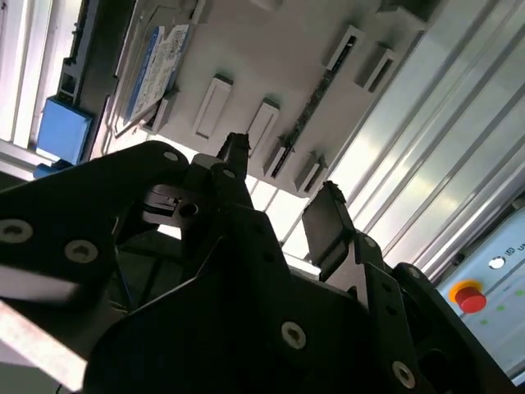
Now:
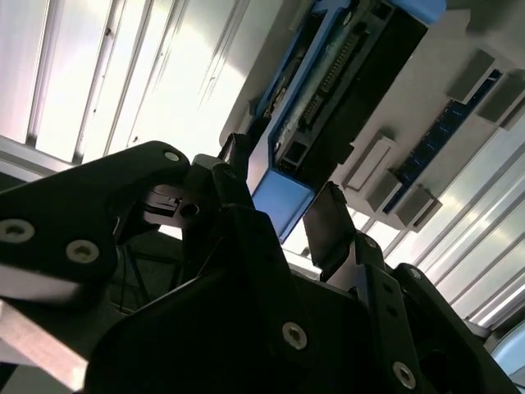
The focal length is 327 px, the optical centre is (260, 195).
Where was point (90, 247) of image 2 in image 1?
on the gripper
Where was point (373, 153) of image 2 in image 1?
[258, 120]
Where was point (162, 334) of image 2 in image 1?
on the gripper
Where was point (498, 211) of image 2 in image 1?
[396, 180]
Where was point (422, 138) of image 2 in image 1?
[306, 105]
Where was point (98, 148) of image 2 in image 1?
[9, 118]
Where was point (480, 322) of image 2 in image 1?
hidden
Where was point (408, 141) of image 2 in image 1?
[293, 109]
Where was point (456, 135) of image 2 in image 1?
[338, 102]
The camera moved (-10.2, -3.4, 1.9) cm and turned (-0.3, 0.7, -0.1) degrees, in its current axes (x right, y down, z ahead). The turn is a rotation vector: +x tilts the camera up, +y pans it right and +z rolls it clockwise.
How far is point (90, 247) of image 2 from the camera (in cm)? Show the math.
Match in image 1: it moves with the camera, so can't triangulate
Estimated depth ≈ 6.3 cm
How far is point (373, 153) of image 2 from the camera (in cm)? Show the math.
Match in image 1: (258, 120)
Lens distortion: small
With the camera's turn undone = (258, 120) rotated by (0.3, -0.7, 0.1) degrees = (254, 118)
Parallax in x = 254 - 373 = -119 px
Pixels from centre = 254 - 260 = -6 px
Depth = (focal length · move right - pixels from centre · move ahead) / parallax = (327 · (-10.2) - (-6) · 1.9) / (-119) = (-3335.4 - (-11.4)) / (-119) = -3324 / (-119) = 27.9 cm
